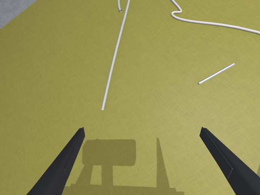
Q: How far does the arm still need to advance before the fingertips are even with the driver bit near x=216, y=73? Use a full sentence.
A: Depth-wise, along the approach, the driver bit near x=216, y=73 lies in front of the fingers by 15.0 cm.
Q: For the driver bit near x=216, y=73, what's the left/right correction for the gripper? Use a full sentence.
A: The arm's lateral step to align the jaws with the driver bit near x=216, y=73 is 13.8 cm right.
